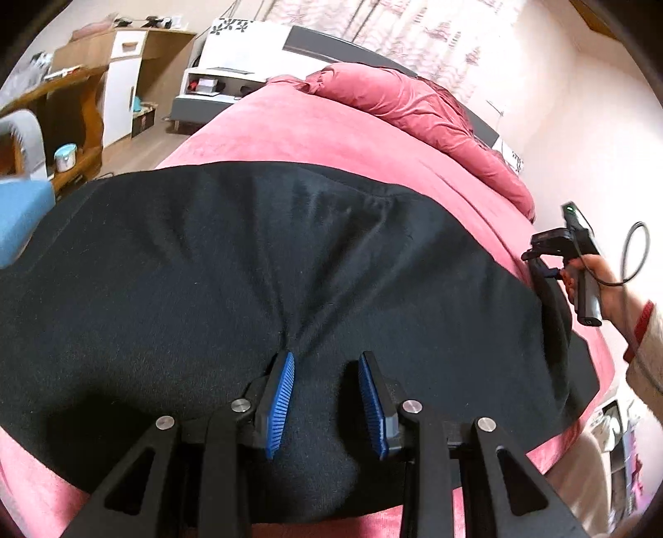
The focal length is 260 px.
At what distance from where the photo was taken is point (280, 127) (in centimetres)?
40.4

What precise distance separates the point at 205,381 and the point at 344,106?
1104mm

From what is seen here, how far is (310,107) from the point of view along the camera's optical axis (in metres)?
0.613

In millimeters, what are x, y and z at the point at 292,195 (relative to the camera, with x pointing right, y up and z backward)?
(-26, 69, -182)

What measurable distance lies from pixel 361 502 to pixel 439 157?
1.076m

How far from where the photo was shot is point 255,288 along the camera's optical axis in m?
0.131

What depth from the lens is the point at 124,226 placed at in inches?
4.64

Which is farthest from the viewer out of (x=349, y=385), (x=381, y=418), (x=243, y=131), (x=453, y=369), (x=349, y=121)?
(x=349, y=121)

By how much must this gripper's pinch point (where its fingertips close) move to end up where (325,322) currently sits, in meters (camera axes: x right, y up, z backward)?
(0.000, 0.016, -0.004)

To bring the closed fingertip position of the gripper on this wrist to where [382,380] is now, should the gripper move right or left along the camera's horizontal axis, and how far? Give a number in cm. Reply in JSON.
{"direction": "right", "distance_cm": 2.2}

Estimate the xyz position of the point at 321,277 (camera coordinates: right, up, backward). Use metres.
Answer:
(-0.003, 0.006, -0.151)

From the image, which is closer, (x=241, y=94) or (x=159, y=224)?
(x=159, y=224)

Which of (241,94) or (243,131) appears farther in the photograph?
(241,94)

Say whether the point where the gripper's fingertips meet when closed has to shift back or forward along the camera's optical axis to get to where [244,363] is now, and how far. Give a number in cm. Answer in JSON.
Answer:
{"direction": "back", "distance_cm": 2.4}

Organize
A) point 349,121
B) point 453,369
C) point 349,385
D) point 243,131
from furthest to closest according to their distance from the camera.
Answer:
point 349,121, point 243,131, point 453,369, point 349,385

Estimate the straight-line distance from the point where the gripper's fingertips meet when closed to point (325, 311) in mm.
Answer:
23

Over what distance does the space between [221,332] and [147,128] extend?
6.564ft

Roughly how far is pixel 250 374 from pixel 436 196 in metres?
0.446

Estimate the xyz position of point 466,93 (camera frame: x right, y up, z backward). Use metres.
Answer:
(1.214, 1.683, -1.476)

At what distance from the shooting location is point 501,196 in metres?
1.134

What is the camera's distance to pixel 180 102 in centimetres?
109.5

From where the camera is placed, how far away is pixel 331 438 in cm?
9.9

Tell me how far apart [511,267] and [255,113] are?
1.954 feet

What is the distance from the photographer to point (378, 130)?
694mm

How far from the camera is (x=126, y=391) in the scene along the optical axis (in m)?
0.078

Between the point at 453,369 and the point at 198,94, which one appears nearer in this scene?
the point at 453,369

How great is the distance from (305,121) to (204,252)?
484mm
